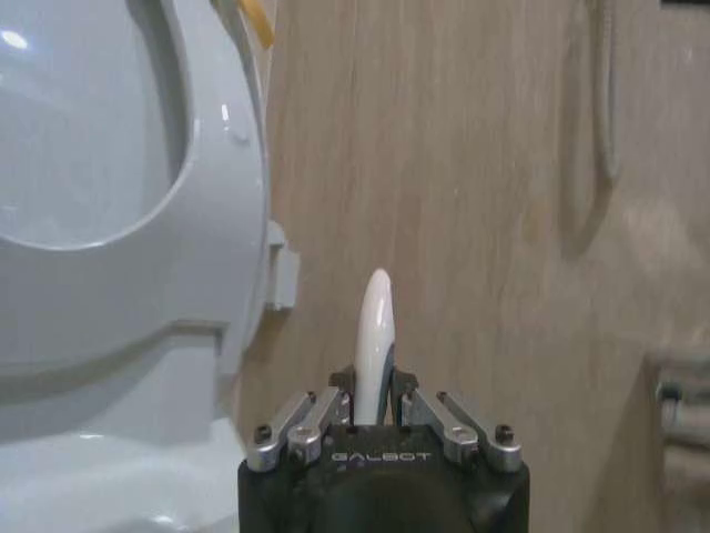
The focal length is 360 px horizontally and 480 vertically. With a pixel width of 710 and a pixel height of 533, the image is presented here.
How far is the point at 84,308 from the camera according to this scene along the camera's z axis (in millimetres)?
258

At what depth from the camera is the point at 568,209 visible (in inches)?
19.88

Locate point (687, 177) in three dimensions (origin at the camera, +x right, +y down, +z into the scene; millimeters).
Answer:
(406, -87, 436)

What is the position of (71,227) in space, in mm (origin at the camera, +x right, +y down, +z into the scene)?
(-228, -26, 282)

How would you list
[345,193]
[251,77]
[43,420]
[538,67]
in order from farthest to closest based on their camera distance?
[345,193], [538,67], [251,77], [43,420]

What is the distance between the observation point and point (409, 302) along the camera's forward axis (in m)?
0.625

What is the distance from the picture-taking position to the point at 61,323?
247 millimetres

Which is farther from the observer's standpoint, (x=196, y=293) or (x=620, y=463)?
(x=620, y=463)

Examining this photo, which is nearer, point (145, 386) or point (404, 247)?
point (145, 386)

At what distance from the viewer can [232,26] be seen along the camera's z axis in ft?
1.361

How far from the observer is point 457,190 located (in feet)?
1.954

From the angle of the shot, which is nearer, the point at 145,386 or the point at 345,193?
the point at 145,386

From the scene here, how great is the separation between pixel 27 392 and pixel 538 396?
559 millimetres

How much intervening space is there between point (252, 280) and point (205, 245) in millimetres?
59

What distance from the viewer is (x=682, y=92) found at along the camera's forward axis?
0.445m

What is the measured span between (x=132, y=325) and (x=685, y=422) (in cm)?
51.1

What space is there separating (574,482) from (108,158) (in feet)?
2.004

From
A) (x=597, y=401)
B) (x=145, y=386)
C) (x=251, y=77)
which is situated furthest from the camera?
(x=597, y=401)

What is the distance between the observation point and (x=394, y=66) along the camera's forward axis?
27.09 inches

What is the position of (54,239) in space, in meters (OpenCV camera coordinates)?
(-0.231, -0.018, 0.270)

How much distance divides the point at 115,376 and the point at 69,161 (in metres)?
0.140

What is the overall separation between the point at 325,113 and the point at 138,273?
1.843ft

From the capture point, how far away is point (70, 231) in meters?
0.281
